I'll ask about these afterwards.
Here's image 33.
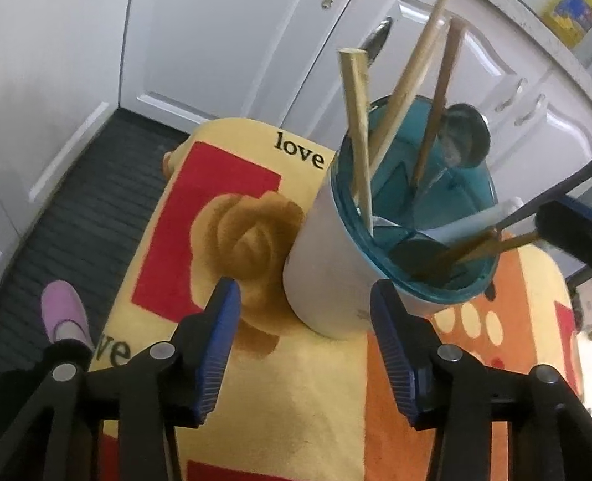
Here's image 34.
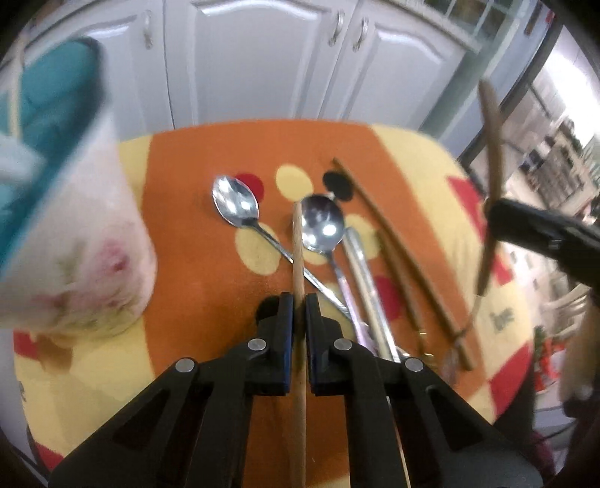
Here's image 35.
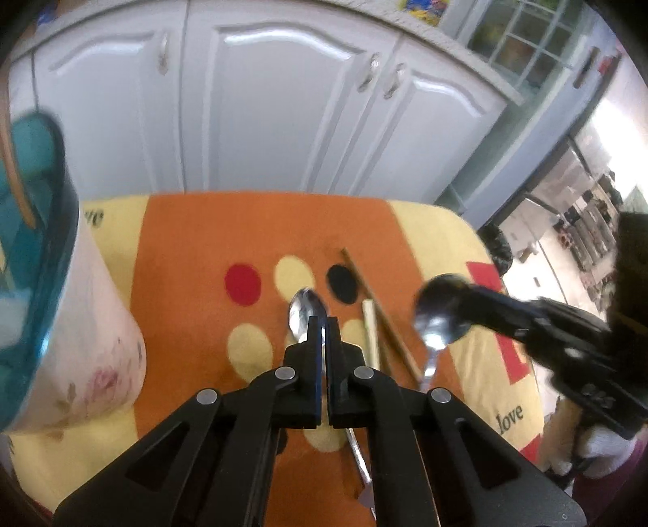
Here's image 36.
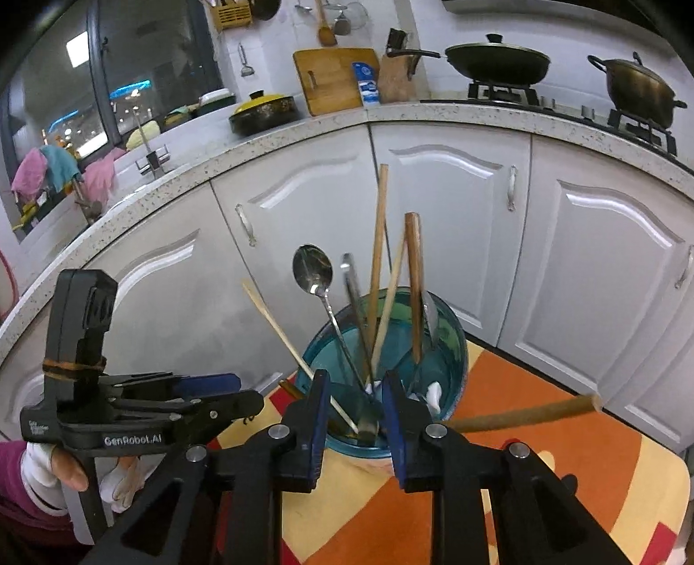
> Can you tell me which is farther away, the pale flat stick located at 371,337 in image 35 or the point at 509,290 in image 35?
the point at 509,290 in image 35
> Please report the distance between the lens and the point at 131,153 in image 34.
about 17.9 cm
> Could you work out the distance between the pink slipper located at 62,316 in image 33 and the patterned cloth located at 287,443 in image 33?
about 55.5 cm
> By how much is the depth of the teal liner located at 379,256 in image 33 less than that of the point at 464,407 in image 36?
10.5 cm
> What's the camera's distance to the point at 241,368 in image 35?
about 15.0 cm
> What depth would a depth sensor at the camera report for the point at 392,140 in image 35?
about 63.4 cm
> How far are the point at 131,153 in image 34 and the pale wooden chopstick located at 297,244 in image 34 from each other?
about 19.7 cm
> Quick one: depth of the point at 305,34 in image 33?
about 60.0 cm
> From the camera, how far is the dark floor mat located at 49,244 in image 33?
about 62.6 cm
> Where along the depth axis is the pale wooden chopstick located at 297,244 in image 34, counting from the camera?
about 15.0 cm
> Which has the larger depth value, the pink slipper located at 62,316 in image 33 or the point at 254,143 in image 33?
the pink slipper located at 62,316 in image 33
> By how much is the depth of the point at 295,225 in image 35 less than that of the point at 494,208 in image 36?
34.2 cm
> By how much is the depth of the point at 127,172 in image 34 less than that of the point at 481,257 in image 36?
51.4 cm
